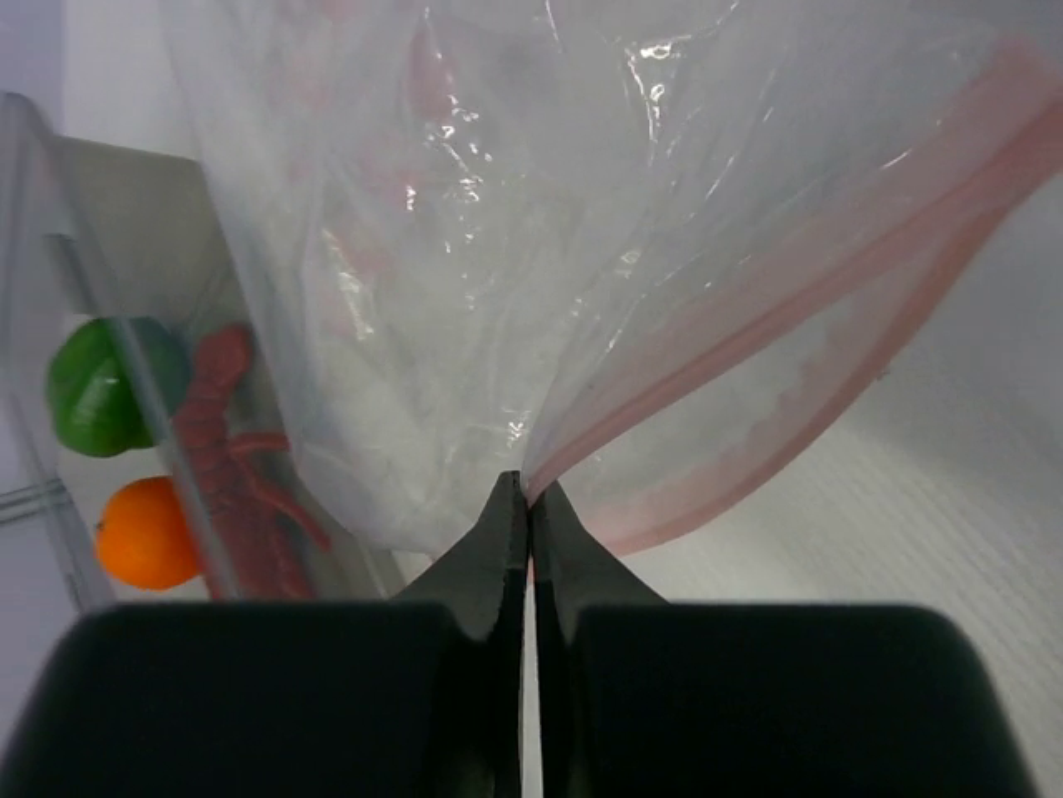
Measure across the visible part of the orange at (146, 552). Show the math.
Real size ≈ 7.2 cm
Endpoints: (123, 487), (160, 590)
Size in pixels = √((160 - 123)² + (590 - 487)²) = 109 px
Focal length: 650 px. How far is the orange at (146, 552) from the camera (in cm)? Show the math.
Depth = focal length × real size / size in pixels = 650 × 7.2 / 109 = 42.9 cm
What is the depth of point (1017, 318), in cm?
13.4
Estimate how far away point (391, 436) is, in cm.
29.0
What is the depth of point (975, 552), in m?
0.149
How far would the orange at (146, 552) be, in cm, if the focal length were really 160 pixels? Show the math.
Depth = focal length × real size / size in pixels = 160 × 7.2 / 109 = 10.6 cm
